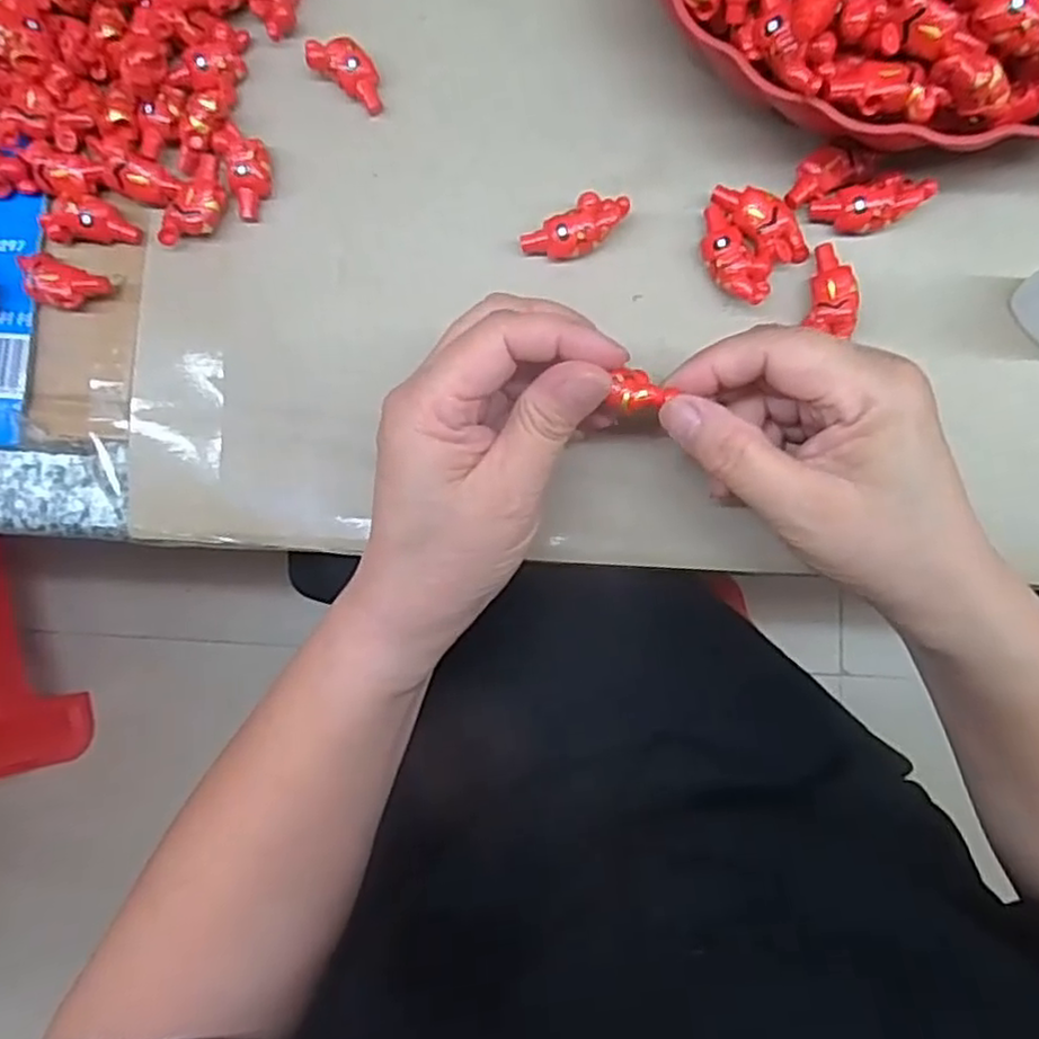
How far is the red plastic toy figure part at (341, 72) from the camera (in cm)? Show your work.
Opposite edges: (305, 43), (383, 105)
Real size ≈ 4.0 cm
Size in pixels = √((383 − 305)² + (105 − 43)²) = 100 px
Focal length ≈ 750 px
Depth = focal length × real size ÷ size in pixels = 750 × 4.0 ÷ 100 = 30.0 cm
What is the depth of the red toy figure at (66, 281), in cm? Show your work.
Opposite edges: (18, 259), (112, 296)
Real size ≈ 4.0 cm
Size in pixels = √((112 − 18)² + (296 − 259)²) = 101 px
Depth = focal length × real size ÷ size in pixels = 750 × 4.0 ÷ 101 = 29.7 cm
